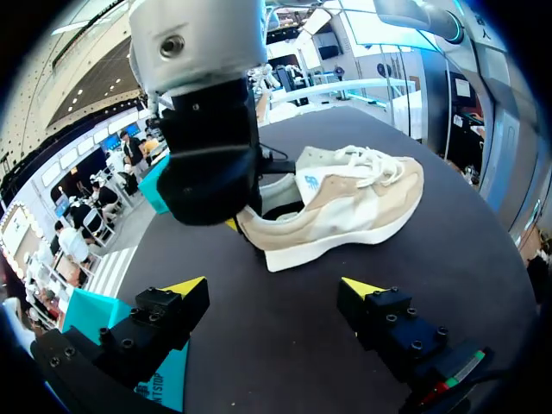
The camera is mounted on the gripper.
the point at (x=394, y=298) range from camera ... 6.3 centimetres
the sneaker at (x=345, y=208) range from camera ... 19.2 centimetres
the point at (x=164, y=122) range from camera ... 10.1 centimetres
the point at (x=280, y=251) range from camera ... 23.3 centimetres
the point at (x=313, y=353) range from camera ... 17.1 centimetres
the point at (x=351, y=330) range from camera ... 17.7 centimetres
